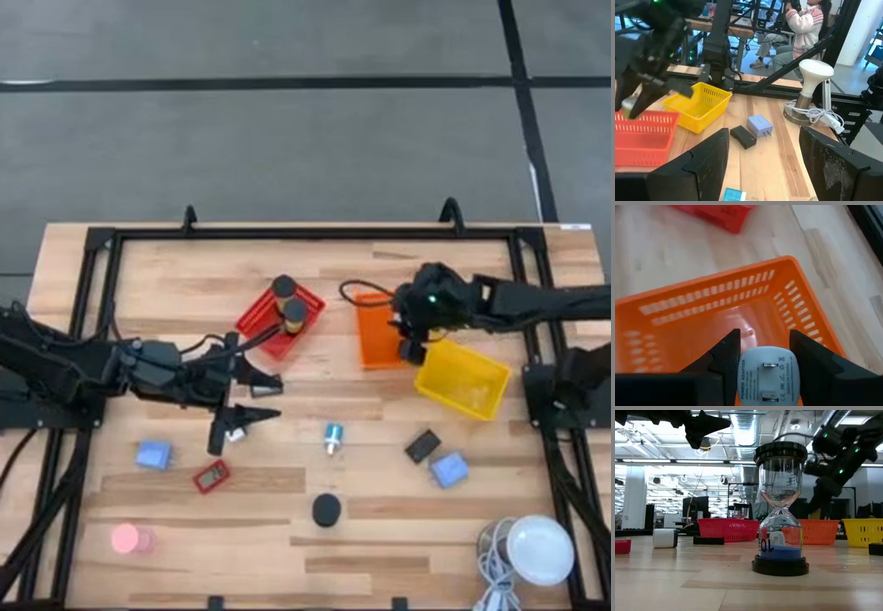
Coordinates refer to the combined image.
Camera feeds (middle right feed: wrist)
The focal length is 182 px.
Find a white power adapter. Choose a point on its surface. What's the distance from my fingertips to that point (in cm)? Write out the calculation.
Where the fingertips would meet: pixel (765, 337), depth: about 10.9 cm
White power adapter: pixel (768, 372), depth: about 8.0 cm
Ahead = object depth - fingertip depth = 8.0 - 10.9 = -2.9 cm
Right of the fingertips: about -0.2 cm
Down from the fingertips: about 1.1 cm
Distance = sqrt(ahead^2 + right^2 + down^2) = sqrt((-2.9)^2 + (-0.2)^2 + 1.1^2) = 3.1 cm
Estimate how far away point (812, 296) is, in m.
0.154
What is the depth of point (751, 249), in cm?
22.8
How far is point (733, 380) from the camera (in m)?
0.078
